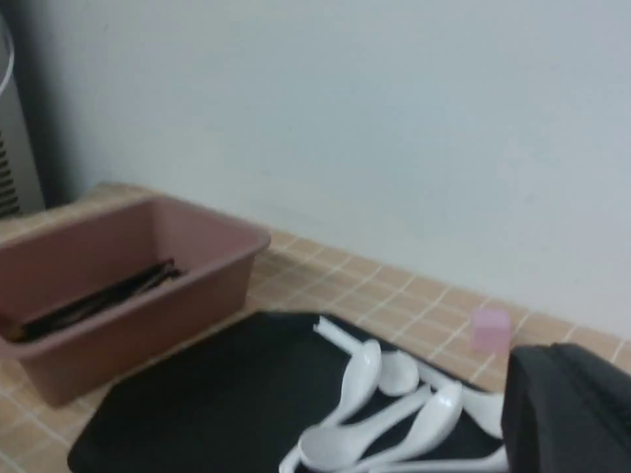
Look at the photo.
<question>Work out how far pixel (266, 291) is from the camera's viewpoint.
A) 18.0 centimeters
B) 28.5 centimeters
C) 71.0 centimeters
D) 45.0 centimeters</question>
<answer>C</answer>
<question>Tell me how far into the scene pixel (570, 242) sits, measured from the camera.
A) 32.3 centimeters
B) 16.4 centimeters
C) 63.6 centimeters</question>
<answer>C</answer>
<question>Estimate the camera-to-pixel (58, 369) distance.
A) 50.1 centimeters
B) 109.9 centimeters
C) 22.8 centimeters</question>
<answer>A</answer>
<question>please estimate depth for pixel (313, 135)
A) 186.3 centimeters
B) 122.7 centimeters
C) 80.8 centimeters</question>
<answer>C</answer>
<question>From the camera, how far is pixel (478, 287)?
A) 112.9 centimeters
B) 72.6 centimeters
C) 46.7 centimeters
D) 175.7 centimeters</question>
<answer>B</answer>
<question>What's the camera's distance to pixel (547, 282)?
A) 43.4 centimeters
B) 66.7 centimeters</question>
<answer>B</answer>
